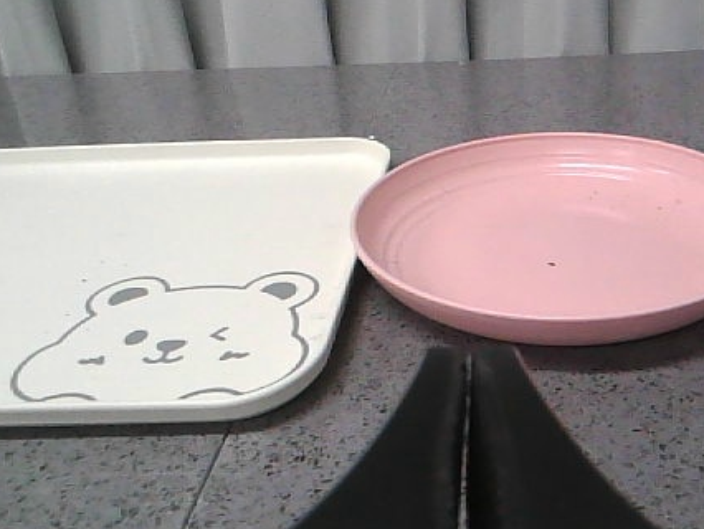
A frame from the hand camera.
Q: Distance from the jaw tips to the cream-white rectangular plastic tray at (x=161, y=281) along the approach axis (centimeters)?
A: 24.8 cm
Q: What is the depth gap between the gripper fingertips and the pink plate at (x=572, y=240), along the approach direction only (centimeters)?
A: 26.5 cm
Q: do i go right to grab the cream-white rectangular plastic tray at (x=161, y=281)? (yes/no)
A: no
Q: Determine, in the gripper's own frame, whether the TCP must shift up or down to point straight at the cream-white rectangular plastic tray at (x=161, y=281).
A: down
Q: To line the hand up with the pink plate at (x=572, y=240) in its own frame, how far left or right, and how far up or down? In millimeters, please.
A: 54 mm right / 90 mm down
